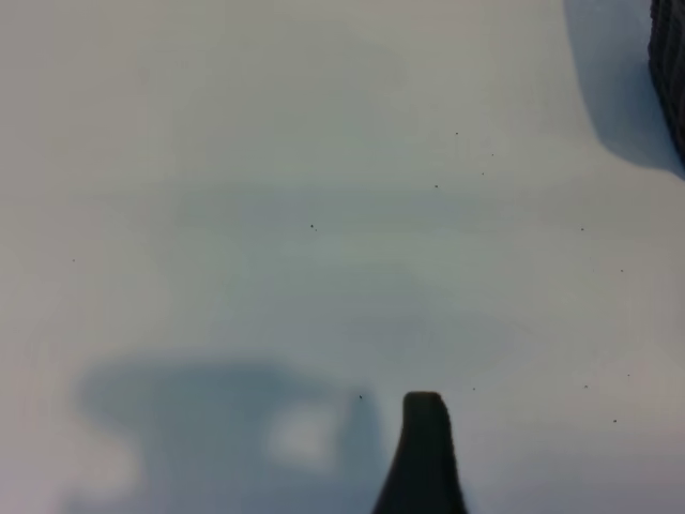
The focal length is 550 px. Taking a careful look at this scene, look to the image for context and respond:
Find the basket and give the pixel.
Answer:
(669, 63)

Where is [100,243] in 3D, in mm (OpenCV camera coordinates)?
(-178, 1, 397)

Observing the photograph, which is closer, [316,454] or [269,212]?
[316,454]

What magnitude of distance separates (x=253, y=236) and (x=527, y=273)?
0.19m

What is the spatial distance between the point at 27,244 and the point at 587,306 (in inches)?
15.36

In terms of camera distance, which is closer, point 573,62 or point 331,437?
point 331,437

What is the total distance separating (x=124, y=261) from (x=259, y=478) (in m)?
0.18

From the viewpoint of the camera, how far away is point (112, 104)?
462mm

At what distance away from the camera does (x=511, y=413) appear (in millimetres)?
335

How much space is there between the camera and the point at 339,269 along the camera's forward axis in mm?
395

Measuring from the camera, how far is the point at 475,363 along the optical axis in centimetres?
35.1

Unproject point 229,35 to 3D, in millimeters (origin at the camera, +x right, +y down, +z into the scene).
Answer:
(-109, -188, 505)

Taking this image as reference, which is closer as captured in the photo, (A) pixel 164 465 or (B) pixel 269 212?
(A) pixel 164 465

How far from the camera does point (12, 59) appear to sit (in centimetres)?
49.0

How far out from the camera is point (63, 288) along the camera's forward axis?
0.38 metres

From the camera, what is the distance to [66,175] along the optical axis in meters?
0.43

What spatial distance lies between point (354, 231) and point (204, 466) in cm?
18.0

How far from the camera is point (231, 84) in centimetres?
47.3
